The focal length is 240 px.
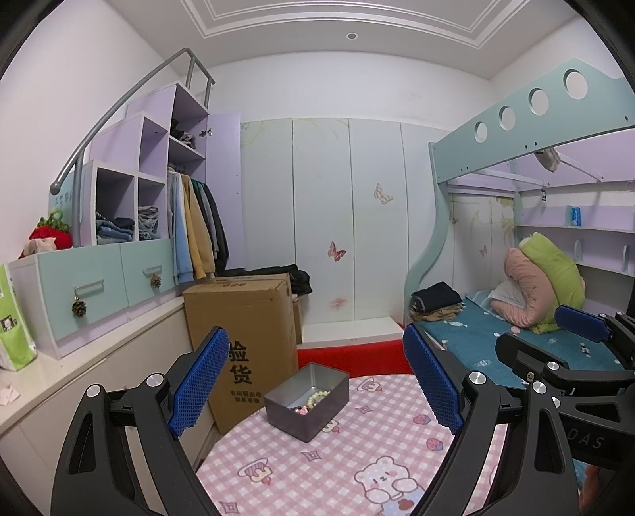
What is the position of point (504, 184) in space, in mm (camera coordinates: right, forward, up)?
(1626, 1540, 680)

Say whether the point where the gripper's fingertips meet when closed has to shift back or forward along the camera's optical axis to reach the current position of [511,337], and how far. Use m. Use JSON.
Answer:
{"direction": "back", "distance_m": 0.030}

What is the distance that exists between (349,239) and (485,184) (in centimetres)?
123.7

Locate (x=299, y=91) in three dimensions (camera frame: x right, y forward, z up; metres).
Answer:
(-0.101, 1.497, 1.283)

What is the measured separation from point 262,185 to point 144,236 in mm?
897

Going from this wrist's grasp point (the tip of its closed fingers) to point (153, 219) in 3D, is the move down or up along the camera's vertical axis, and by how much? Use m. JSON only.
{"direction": "up", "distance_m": 0.250}

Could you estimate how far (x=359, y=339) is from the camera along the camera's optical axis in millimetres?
1403

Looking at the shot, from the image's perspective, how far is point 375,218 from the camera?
162.4cm

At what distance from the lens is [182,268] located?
1.043 metres

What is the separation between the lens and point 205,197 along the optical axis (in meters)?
1.318

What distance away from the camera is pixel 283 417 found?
340mm

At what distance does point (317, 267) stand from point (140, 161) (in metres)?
1.298

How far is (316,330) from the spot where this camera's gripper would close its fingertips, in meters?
1.500

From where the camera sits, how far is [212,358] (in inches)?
3.79

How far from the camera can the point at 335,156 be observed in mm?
1565

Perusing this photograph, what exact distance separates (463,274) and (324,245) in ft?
3.702

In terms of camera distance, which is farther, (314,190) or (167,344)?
(314,190)

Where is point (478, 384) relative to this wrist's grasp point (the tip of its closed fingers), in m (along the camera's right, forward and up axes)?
(0.058, -0.067, -0.007)

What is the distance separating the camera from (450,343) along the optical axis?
1.101 m

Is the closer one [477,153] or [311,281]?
[477,153]

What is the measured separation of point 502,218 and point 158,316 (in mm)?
2420

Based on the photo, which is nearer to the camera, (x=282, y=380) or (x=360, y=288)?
(x=282, y=380)

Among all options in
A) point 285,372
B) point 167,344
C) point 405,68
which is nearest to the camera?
point 167,344

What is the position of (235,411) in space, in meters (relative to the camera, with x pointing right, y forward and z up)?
(-0.388, 1.016, -0.725)

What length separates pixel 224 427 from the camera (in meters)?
1.036

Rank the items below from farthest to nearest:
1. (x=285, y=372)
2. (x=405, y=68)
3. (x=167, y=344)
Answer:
(x=405, y=68) → (x=285, y=372) → (x=167, y=344)

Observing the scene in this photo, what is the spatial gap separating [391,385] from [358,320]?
49.49 inches
